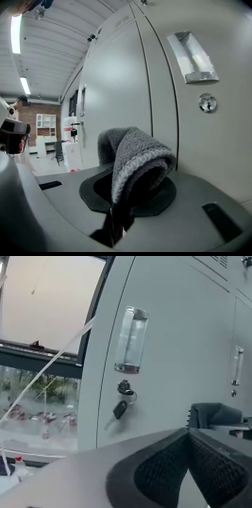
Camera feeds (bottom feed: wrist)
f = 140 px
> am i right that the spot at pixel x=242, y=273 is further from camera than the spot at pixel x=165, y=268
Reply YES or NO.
YES
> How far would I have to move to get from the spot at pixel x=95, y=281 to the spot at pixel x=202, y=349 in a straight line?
97.5 centimetres
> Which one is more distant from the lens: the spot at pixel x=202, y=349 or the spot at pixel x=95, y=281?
The spot at pixel x=95, y=281
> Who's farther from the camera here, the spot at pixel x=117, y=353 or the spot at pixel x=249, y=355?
The spot at pixel x=249, y=355
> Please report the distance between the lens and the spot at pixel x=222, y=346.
27.7 centimetres
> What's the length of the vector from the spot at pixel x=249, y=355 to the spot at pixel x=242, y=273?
27.5 centimetres
